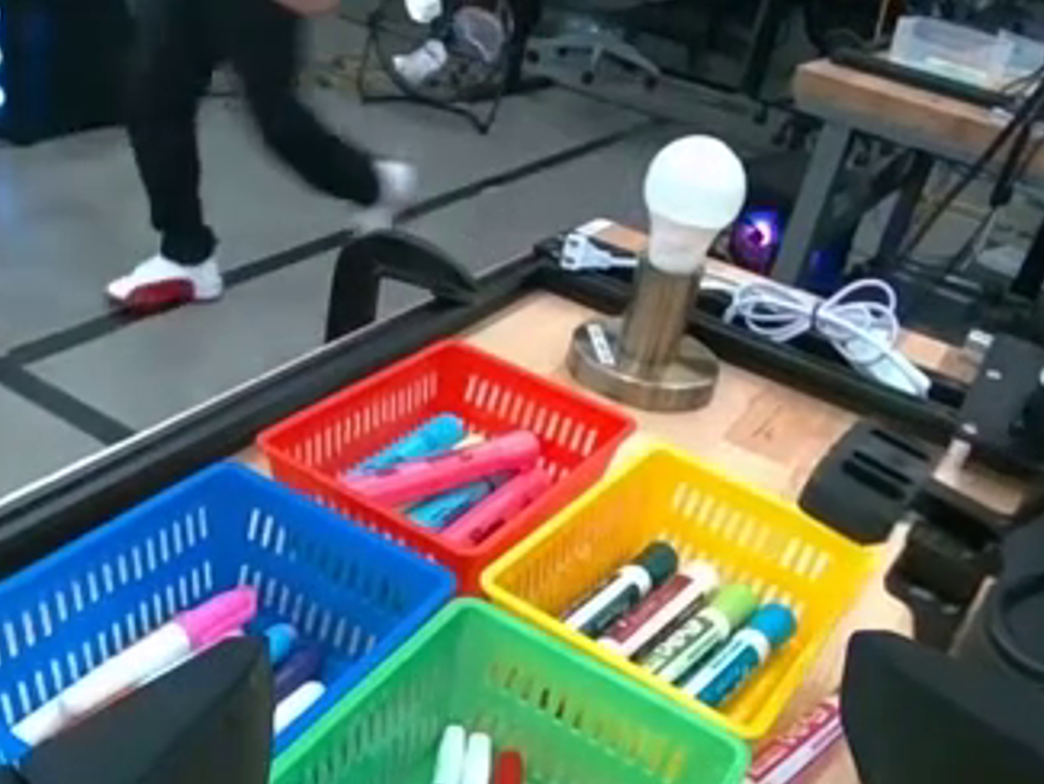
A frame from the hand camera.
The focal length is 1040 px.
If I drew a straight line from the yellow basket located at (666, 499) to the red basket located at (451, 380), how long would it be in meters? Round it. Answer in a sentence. Taking depth into account, the yellow basket located at (666, 499) and the red basket located at (451, 380) are 0.13 metres apart.
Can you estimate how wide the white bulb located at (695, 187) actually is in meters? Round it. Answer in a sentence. The white bulb located at (695, 187) is approximately 0.06 metres in width.
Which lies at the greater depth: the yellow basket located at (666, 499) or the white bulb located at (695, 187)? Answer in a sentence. Of the yellow basket located at (666, 499) and the white bulb located at (695, 187), the more remote from the camera is the white bulb.
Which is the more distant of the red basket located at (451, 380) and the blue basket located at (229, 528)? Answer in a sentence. Out of the red basket located at (451, 380) and the blue basket located at (229, 528), the one further from the camera is the red basket.
